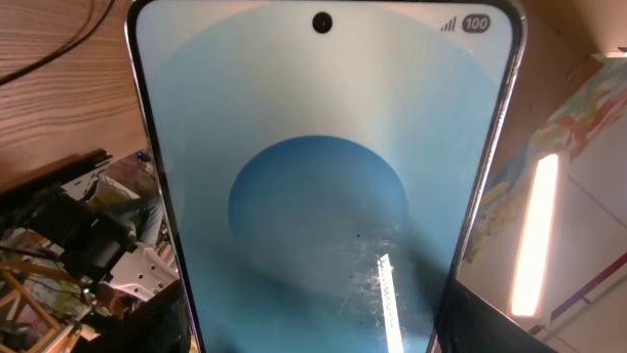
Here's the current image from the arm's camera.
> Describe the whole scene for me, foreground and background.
A smartphone with a lit, pale blue screen fills the middle of the view, with dark gripper parts at the lower edges. Behind it on the left are a wood-grain surface with a dark cable and a cluttered area with black and white equipment. On the right are a pale surface, a bright strip of light and something with a colourful pattern.
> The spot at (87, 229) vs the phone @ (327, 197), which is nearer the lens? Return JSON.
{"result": "phone @ (327, 197)"}
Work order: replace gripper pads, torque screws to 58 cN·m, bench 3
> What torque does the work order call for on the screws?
58 cN·m
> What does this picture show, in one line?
A close-up of a smartphone with a blue circular design on its screen, in front of a cluttered indoor space.
